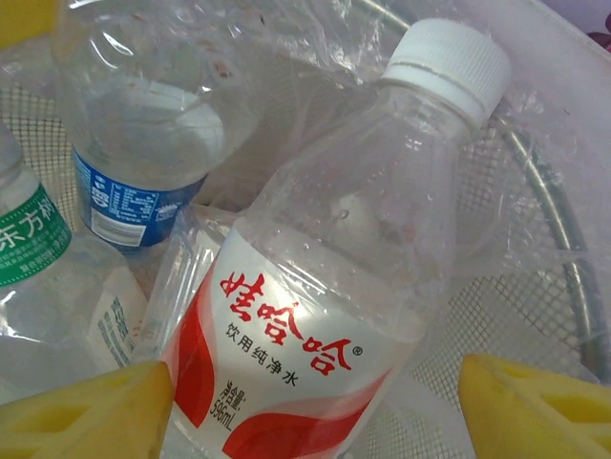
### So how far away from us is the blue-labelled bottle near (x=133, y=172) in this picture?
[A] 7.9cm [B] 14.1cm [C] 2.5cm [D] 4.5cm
B

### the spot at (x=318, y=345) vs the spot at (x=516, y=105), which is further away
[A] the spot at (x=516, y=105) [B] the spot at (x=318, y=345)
A

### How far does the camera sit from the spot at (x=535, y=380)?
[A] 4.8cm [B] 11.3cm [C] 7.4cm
C

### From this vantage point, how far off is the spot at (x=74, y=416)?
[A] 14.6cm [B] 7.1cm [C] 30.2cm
B

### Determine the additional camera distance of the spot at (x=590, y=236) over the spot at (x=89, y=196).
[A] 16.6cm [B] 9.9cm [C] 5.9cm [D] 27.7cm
A

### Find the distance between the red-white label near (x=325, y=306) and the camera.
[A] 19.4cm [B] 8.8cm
B

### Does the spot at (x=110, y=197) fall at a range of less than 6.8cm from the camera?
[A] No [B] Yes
A

